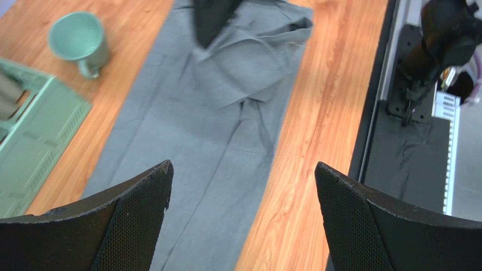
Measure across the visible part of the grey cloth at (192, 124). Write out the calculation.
Actual span ≈ 26.3 cm
Edges: (127, 98), (273, 156)
Span in the image = √((273 - 127)² + (156 - 98)²) = 157 px
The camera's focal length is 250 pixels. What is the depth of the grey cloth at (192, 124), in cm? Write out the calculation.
Depth = focal length · actual span / span in the image = 250 · 26.3 / 157 = 41.9 cm
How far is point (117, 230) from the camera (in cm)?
8.5
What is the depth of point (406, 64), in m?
0.407
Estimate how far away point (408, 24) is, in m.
0.462
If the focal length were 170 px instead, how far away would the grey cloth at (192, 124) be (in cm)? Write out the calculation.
Depth = focal length · actual span / span in the image = 170 · 26.3 / 157 = 28.5 cm
